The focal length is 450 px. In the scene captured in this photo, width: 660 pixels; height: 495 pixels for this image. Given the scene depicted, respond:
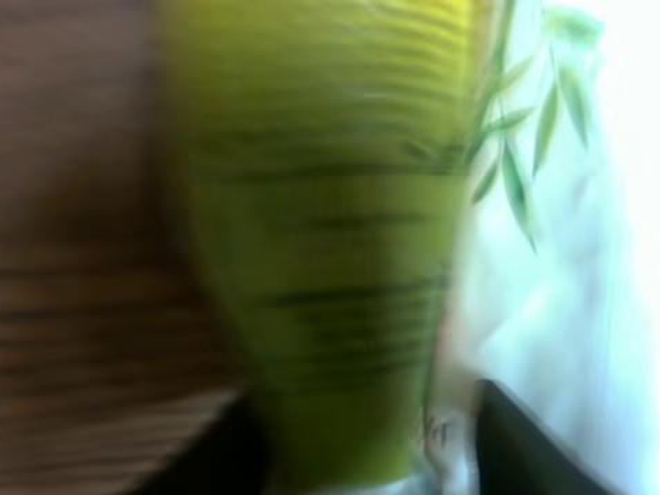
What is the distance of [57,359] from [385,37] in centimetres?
10.3

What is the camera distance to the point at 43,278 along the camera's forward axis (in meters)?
0.103

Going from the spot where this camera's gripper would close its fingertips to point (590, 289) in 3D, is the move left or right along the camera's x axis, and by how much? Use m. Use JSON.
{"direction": "right", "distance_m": 0.064}

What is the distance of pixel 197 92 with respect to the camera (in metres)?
0.100

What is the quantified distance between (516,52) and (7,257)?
12.3cm

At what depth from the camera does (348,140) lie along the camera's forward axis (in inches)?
3.93

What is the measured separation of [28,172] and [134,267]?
29 millimetres

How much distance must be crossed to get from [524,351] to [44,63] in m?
0.128

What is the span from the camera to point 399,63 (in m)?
0.097

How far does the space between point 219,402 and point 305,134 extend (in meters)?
0.067

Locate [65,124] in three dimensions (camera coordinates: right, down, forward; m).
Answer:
(-0.056, -0.026, 0.099)

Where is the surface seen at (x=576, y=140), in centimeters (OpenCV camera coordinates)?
(6.3, -2.7, 10.9)

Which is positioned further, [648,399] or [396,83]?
[648,399]

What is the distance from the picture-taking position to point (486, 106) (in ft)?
0.338

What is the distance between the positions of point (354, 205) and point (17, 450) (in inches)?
3.72

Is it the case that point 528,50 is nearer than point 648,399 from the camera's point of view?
Yes

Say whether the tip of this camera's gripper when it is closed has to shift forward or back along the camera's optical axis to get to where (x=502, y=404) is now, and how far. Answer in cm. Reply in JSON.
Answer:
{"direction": "back", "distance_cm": 2.3}

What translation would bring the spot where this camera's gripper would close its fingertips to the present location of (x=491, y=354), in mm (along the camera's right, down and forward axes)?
(34, -7, 15)

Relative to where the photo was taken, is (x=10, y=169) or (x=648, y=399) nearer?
(x=10, y=169)

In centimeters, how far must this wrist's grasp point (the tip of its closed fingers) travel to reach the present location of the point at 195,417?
4.3

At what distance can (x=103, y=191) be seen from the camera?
0.102 m

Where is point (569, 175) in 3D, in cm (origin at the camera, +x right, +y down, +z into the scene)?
(6.2, -1.9, 11.0)

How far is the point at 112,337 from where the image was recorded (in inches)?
4.16

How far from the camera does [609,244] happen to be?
0.116m

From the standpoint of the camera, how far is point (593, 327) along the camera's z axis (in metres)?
0.116
